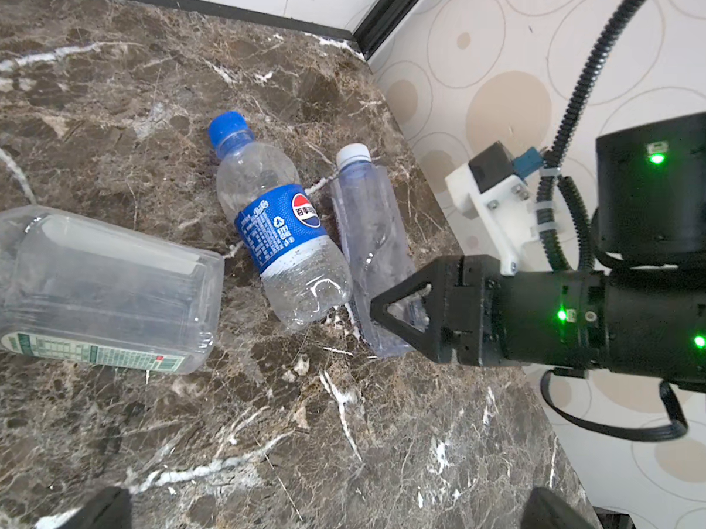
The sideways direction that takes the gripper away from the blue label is right.
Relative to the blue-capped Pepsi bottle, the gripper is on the right.
